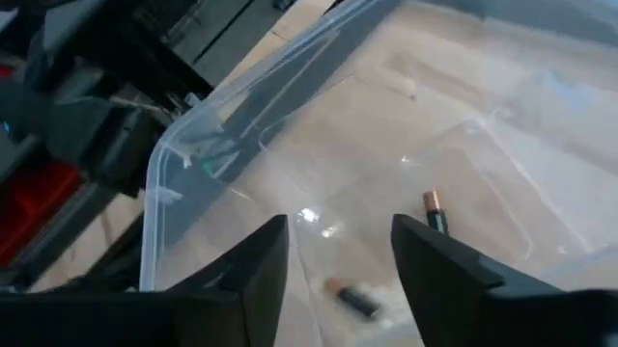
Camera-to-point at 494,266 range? Approx. 2.7 inches
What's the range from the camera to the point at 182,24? Approx. 119.2 inches
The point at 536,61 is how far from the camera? Approx. 11.0 inches
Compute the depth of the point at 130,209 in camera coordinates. Approx. 19.2 inches
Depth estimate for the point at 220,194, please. Approx. 16.0 inches
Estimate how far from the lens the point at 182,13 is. Approx. 115.2 inches
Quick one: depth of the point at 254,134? Approx. 16.1 inches
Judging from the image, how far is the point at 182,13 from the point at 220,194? Approx. 124.3 inches
